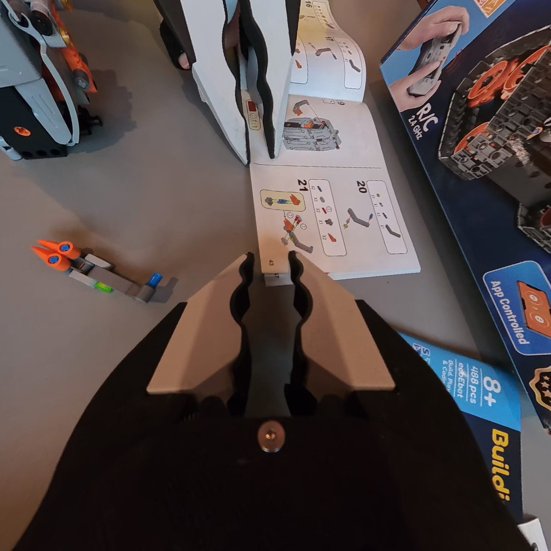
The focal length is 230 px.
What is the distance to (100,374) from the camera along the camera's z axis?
0.125 meters

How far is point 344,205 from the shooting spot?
190mm

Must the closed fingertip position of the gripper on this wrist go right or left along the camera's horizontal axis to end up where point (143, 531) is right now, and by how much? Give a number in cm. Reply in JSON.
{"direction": "left", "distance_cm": 2.0}

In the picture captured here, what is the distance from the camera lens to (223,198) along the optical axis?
0.174 meters

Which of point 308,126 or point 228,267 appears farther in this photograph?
point 308,126

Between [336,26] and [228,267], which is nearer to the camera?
[228,267]

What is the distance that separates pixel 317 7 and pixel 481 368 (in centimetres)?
41.3

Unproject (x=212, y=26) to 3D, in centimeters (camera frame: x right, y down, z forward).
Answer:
(-3.8, -14.8, 13.8)

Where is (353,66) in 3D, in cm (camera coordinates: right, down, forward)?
(7.6, -20.4, 22.5)

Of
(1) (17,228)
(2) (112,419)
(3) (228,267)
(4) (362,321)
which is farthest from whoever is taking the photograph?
(1) (17,228)

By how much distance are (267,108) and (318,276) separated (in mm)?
143

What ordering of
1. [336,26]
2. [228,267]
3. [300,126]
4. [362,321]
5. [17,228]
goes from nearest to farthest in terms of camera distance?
[362,321]
[228,267]
[17,228]
[300,126]
[336,26]

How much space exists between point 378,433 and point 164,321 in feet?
0.244

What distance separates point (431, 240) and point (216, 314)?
0.630ft

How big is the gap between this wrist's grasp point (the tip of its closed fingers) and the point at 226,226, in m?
0.043

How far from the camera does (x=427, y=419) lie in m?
0.057

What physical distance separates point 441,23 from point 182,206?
24.9cm

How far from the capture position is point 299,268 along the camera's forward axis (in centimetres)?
11.9

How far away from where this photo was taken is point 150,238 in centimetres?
15.4

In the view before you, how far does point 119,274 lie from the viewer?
143 millimetres

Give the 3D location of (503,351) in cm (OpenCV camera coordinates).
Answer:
(16.9, 5.6, 17.1)

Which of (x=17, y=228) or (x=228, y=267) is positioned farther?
(x=17, y=228)

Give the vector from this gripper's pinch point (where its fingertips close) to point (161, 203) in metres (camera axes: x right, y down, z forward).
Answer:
(-0.080, -0.038, 0.011)

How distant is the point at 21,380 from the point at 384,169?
0.289 meters

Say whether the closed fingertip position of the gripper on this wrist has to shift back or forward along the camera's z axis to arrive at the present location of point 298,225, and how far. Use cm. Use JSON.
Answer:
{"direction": "forward", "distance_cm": 2.3}

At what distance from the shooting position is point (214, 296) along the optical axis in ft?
0.321

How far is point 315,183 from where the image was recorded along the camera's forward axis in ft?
0.626
